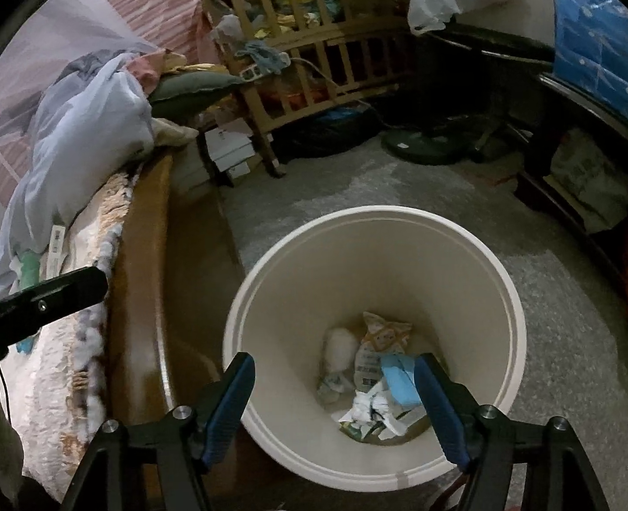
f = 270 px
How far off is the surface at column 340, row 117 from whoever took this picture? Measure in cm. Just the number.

95.1

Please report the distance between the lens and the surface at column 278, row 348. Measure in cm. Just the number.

30.5

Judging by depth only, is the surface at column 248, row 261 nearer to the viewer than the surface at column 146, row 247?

No.

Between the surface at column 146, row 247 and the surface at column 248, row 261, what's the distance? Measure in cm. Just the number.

58.1

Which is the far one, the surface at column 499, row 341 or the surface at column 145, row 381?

surface at column 499, row 341

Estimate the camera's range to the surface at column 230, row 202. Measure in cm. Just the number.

104.0

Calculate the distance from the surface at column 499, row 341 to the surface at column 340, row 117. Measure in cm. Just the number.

98.0

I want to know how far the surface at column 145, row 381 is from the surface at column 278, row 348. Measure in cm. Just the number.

18.7

